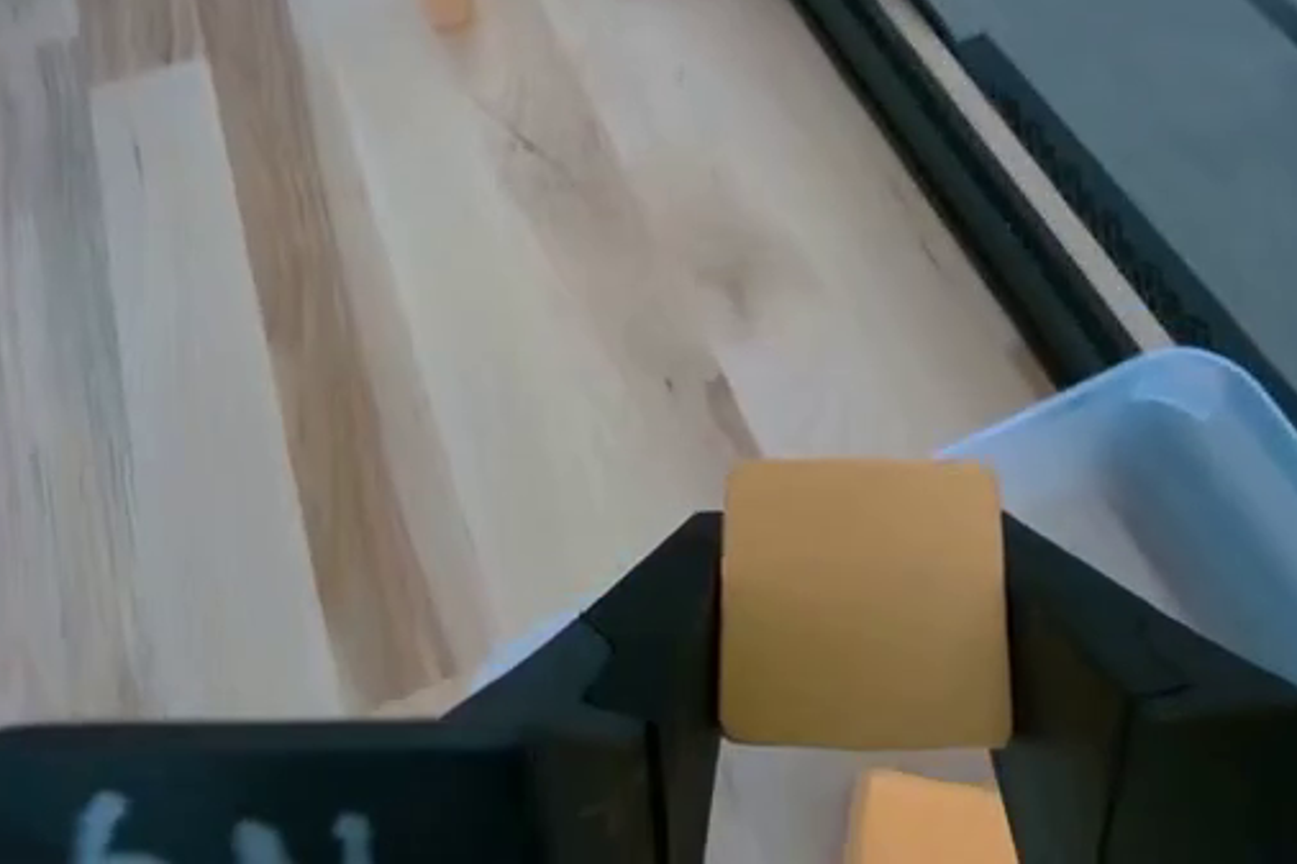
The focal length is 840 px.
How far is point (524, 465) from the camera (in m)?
0.251
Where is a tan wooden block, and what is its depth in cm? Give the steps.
Position in the image: (867, 657)
Edges: (866, 462), (866, 747)
Apparent size = 747 - 462 = 285 px
Actual size ≈ 2.8 cm
Depth = focal length · actual size / apparent size = 840 · 2.8 / 285 = 8.3 cm
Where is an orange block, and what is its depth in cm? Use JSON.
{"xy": [929, 821], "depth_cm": 18.1}
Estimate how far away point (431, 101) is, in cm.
31.9
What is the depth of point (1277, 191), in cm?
136.9
